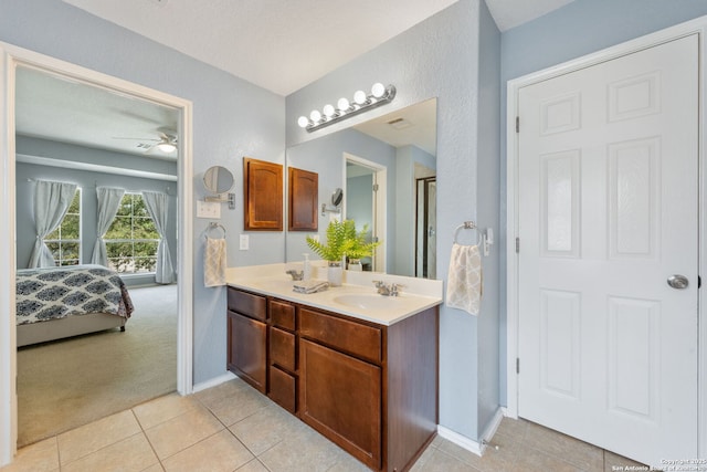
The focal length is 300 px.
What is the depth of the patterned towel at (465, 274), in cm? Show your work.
Opposite edges: (469, 245), (462, 310)
Real span ≈ 34.8 cm
Span in the image = √((469 − 462)² + (310 − 245)²) = 65 px
Depth = focal length × real span / span in the image = 300 × 34.8 / 65 = 160.6 cm
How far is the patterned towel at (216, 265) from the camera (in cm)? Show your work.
Opposite edges: (215, 238), (215, 287)
Real span ≈ 36.3 cm
Span in the image = 287 − 238 = 49 px
Depth = focal length × real span / span in the image = 300 × 36.3 / 49 = 222.2 cm
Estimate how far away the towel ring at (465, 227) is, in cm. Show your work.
Opposite edges: (453, 237), (477, 229)
Real span ≈ 13.8 cm
Span in the image = √((477 − 453)² + (237 − 229)²) = 25 px
Depth = focal length × real span / span in the image = 300 × 13.8 / 25 = 165.6 cm
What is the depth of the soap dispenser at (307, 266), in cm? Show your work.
Opposite edges: (307, 253), (307, 280)
Real span ≈ 22.1 cm
Span in the image = 280 − 253 = 27 px
Depth = focal length × real span / span in the image = 300 × 22.1 / 27 = 245.6 cm
